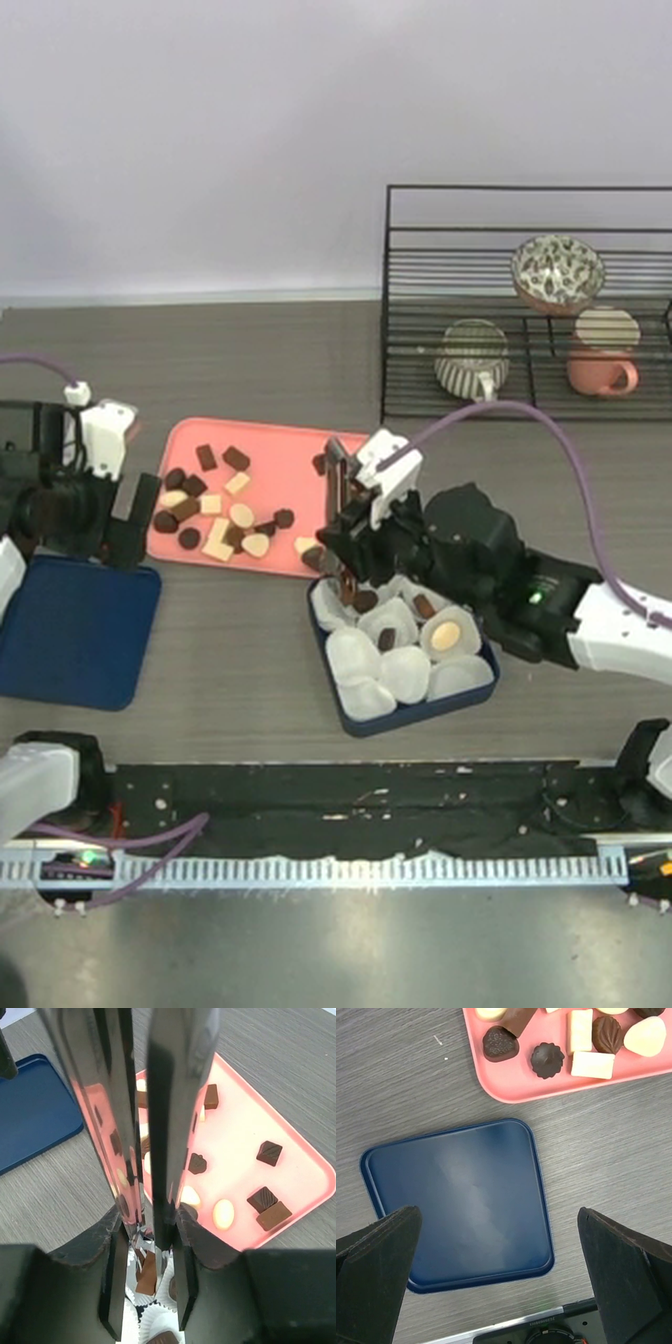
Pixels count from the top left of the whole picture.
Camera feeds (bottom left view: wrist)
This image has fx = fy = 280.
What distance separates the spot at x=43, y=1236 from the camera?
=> 33.4 centimeters
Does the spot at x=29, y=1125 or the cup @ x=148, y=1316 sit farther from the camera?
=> the spot at x=29, y=1125
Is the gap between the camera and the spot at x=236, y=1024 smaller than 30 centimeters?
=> no
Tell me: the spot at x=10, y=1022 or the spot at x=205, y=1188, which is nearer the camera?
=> the spot at x=205, y=1188
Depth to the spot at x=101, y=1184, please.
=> 36.3 centimeters
